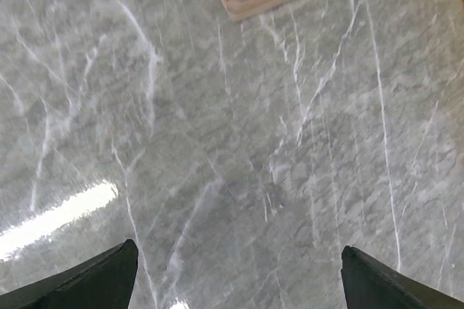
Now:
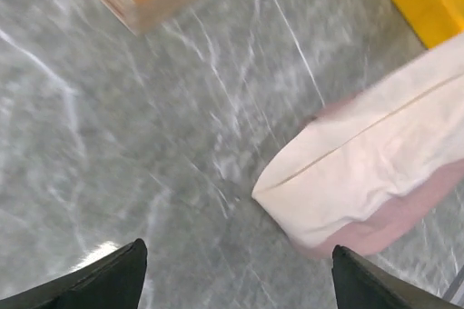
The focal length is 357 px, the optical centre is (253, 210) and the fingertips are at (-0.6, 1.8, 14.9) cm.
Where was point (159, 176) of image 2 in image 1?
[216, 164]
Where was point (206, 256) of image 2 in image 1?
[238, 252]
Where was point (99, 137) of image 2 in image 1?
[171, 111]
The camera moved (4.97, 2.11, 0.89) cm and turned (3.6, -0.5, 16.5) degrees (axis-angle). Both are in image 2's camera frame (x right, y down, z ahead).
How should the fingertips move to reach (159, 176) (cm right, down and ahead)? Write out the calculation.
In image 1: (216, 164)
Lens distortion: small
Without the rotation = (216, 164) rotated by (-3.6, 0.5, -16.5) degrees = (211, 198)
Parallax in x = 211 − 159 = 52 px
Pixels from centre = 211 − 253 = -42 px
Depth = (focal length × move right − pixels from centre × move ahead) / parallax = (357 × 4.97 − (-42) × 0.89) / 52 = (1774.29 − (-37.38)) / 52 = 1811.67 / 52 = 34.8 cm
Right of the camera = (x − centre x) × depth / focal length = (159 − 253) × 34.8 / 357 = -9.2 cm
Down from the camera = (y − centre y) × depth / focal length = (176 − 210) × 34.8 / 357 = -3.3 cm
Offset = (right, down, depth) − fingertips = (-9.2, -3.3, 34.8) − (-0.6, 1.8, 14.9) = (-8.6, -5.1, 19.9) cm
Between the fingers? no
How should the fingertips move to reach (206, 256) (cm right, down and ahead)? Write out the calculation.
In image 1: (238, 252)
Lens distortion: small
Without the rotation = (238, 252) rotated by (-3.6, 0.5, -16.5) degrees = (257, 277)
Parallax in x = 257 − 206 = 51 px
Pixels from centre = 257 − 253 = 4 px
Depth = (focal length × move right − pixels from centre × move ahead) / parallax = (357 × 4.97 − 4 × 0.89) / 51 = (1774.29 − 3.56) / 51 = 1770.73 / 51 = 34.7 cm
Right of the camera = (x − centre x) × depth / focal length = (206 − 253) × 34.7 / 357 = -4.6 cm
Down from the camera = (y − centre y) × depth / focal length = (256 − 210) × 34.7 / 357 = 4.5 cm
Offset = (right, down, depth) − fingertips = (-4.6, 4.5, 34.7) − (-0.6, 1.8, 14.9) = (-4.0, 2.7, 19.8) cm
Between the fingers? no
